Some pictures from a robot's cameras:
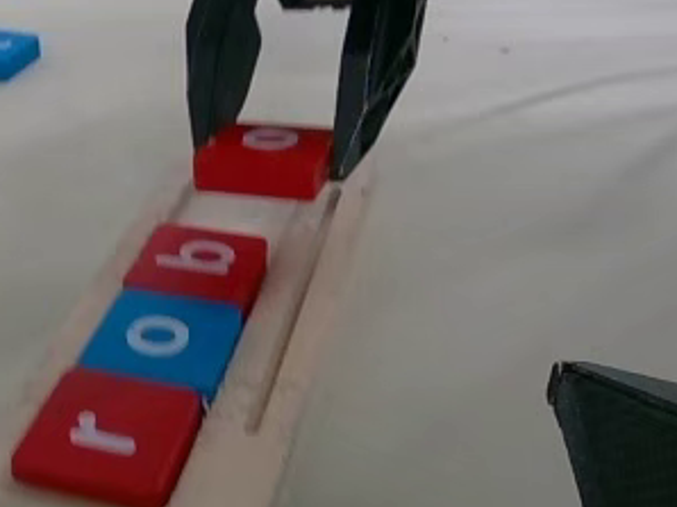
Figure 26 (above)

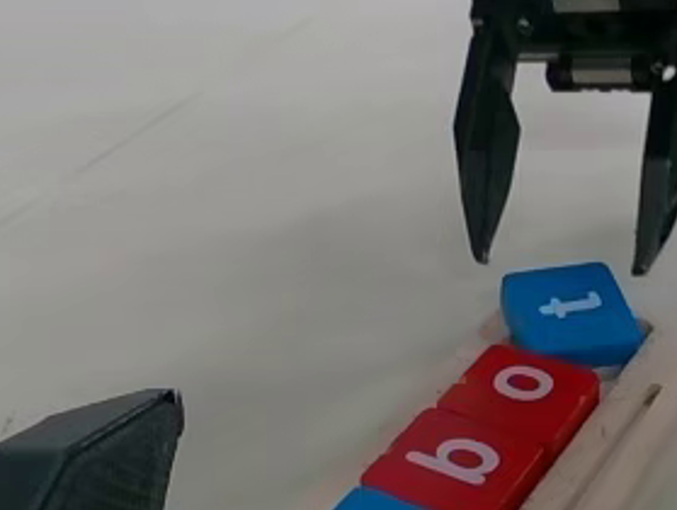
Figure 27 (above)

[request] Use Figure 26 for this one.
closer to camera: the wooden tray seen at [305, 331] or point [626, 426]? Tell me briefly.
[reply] point [626, 426]
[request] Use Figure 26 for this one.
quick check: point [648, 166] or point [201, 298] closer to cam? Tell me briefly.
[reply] That's point [201, 298].
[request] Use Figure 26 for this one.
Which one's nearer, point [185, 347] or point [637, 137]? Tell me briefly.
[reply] Point [185, 347] is in front.
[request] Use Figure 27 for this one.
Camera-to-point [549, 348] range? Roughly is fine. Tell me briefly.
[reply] Depth: 258 millimeters.
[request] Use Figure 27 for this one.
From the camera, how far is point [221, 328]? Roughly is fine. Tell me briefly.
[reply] The depth is 305 millimeters.
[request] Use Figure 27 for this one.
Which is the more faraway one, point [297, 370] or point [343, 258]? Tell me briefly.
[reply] Point [343, 258], it's more distant.
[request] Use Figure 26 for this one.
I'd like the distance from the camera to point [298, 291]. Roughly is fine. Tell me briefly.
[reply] 249 millimeters or so.
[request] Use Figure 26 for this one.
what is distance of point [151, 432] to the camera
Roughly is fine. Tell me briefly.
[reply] Depth: 193 millimeters.
